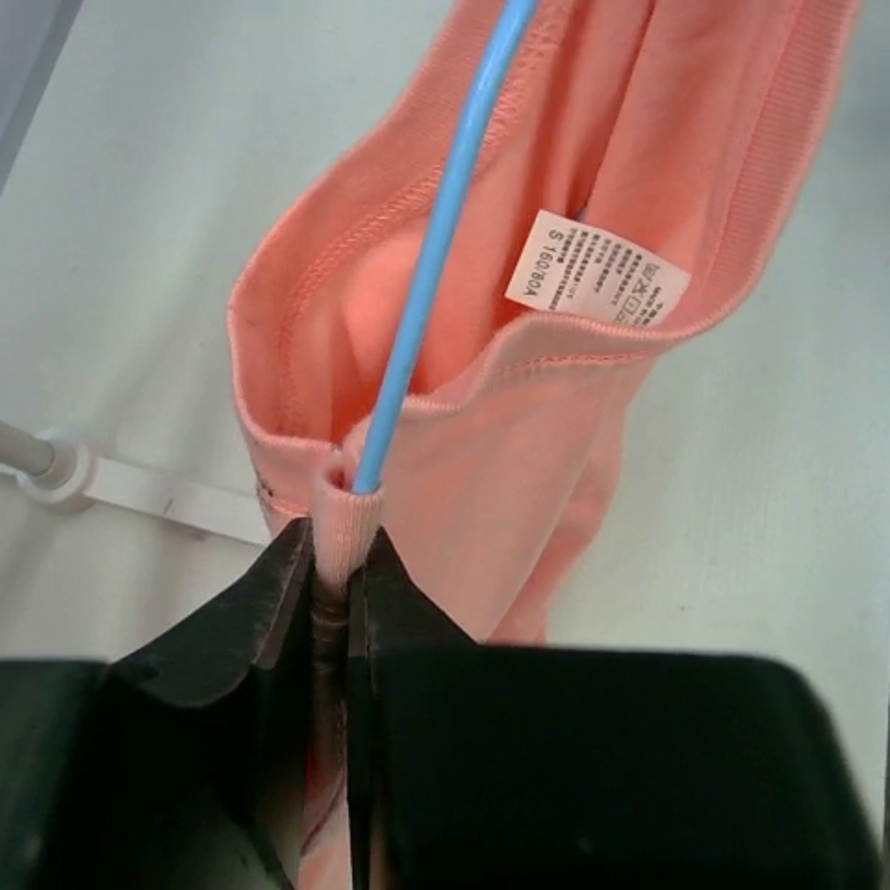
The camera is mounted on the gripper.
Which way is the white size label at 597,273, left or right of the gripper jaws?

Right.

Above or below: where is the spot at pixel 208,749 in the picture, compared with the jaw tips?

Below.

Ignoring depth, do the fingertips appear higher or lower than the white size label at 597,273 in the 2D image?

Lower.

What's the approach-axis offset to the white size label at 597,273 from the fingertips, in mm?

75 millimeters.

